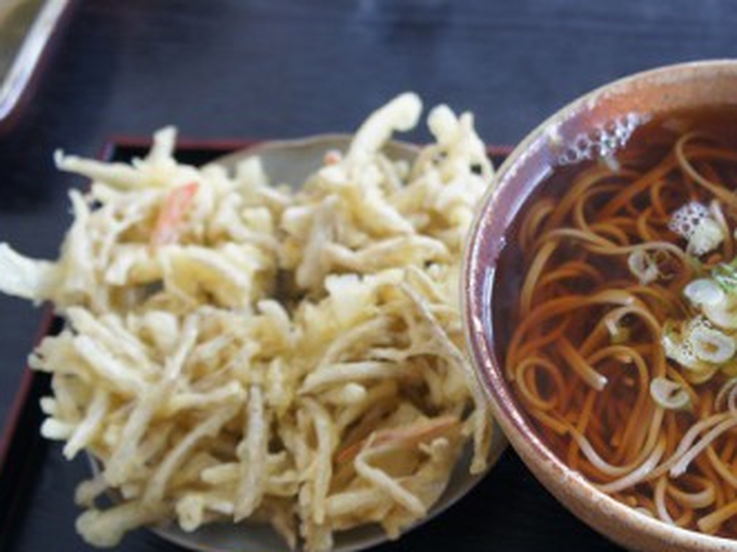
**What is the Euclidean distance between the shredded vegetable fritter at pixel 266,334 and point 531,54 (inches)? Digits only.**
7.5

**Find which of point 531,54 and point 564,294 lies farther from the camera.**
point 531,54

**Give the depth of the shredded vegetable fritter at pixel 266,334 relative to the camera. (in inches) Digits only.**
17.5

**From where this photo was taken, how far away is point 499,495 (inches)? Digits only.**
17.3

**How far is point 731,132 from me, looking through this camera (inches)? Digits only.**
16.7

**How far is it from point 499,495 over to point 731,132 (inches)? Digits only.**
5.2

